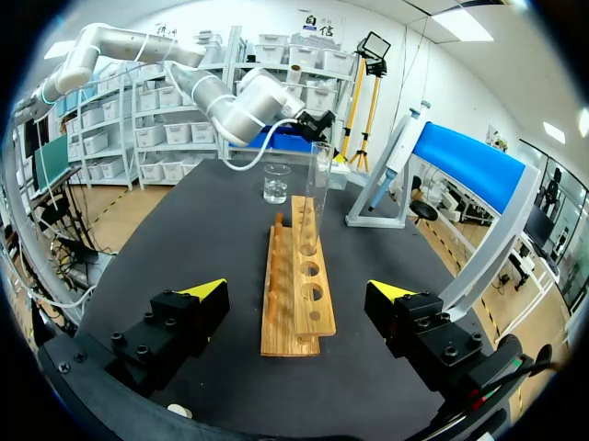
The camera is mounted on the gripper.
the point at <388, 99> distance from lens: 78.3 in
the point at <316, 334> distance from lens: 5.6 in
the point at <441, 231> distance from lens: 77.6 in
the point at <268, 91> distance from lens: 14.8 in
